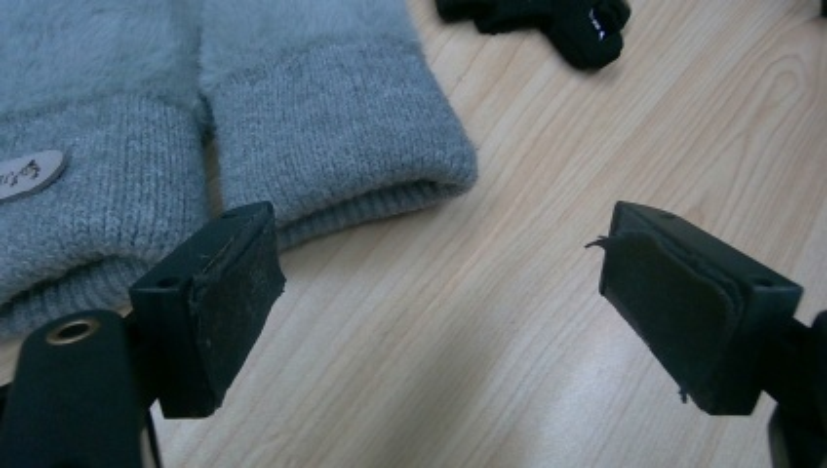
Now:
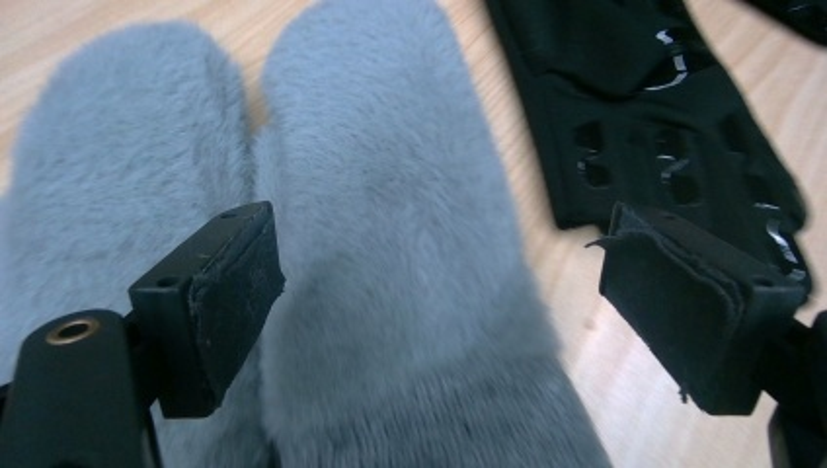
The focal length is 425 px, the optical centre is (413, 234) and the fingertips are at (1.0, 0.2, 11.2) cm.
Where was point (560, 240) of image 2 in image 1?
[445, 30]
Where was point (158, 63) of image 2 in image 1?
out of view
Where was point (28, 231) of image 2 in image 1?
out of view
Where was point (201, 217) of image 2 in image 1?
out of view
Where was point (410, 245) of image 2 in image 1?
out of view
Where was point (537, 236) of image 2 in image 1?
[427, 27]
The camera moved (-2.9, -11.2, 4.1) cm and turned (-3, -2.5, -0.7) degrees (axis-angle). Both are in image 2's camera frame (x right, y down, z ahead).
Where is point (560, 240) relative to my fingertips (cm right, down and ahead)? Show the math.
Same point in image 1: (445, 30)
Lens distortion: small
Without the rotation = (445, 30) rotated by (3, 2.5, 0.7) degrees = (468, 1)
Shift in y = 1 - 240 = -239 px
Pixels from centre = 1 - 234 = -233 px
Depth = (focal length · move down - pixels from centre · move ahead) / shift = (425 · (-11.2) - (-233) · 4.1) / (-239) = (-4760 - (-955.3)) / (-239) = -3804.7 / (-239) = 15.9 cm
Right of the camera = (x - centre x) · depth / focal length = (560 - 413) · 15.9 / 425 = 5.5 cm
Down from the camera = (y - centre y) · depth / focal length = (240 - 234) · 15.9 / 425 = 0.2 cm
Offset = (right, down, depth) - fingertips = (5.5, 0.2, 15.9) - (1.0, 0.2, 11.2) = (4.5, 0.0, 4.7) cm
Would the fingertips close on that exact spot? no
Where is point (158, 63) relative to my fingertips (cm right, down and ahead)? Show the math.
Same point in image 1: out of view, so can't triangulate
Depth by eye ≈ 14.8 cm
Right of the camera = (x - centre x) · depth / focal length = (158 - 413) · 14.8 / 425 = -8.9 cm
Down from the camera = (y - centre y) · depth / focal length = (63 - 234) · 14.8 / 425 = -6.0 cm
Offset = (right, down, depth) - fingertips = (-8.9, -6.0, 14.8) - (1.0, 0.2, 11.2) = (-9.9, -6.2, 3.6) cm
Would the fingertips close on that exact spot? no
